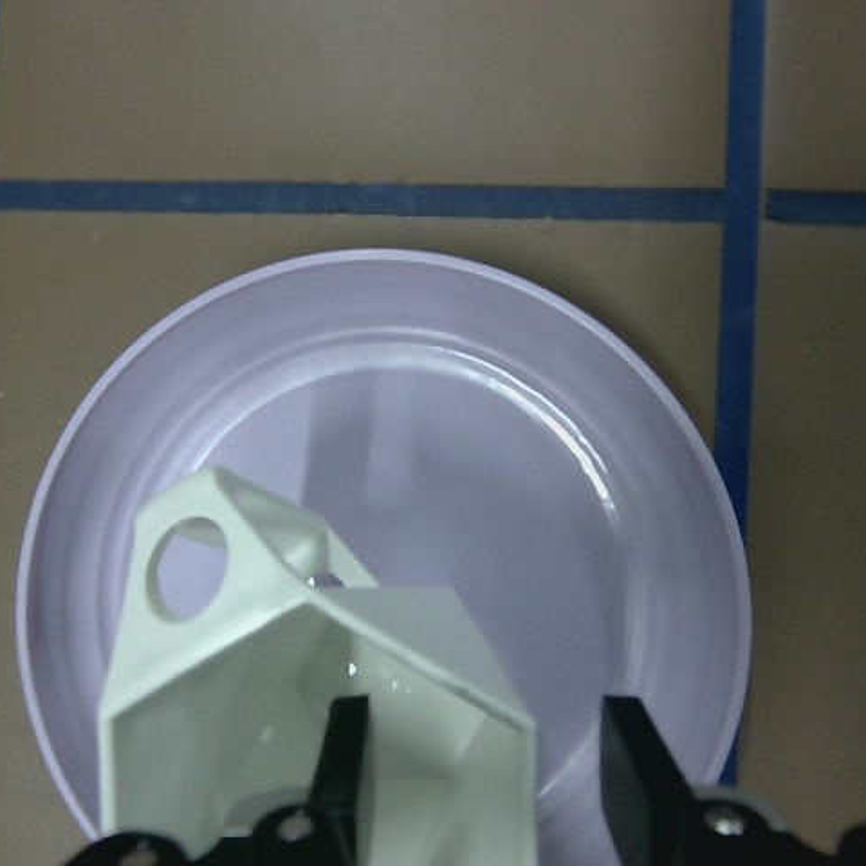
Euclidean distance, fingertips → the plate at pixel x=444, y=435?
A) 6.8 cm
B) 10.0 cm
B)
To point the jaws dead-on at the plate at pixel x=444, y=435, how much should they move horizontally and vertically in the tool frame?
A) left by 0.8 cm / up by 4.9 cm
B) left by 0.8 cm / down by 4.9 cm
A)
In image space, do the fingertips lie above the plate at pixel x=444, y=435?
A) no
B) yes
A)
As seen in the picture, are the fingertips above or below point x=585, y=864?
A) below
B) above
B)
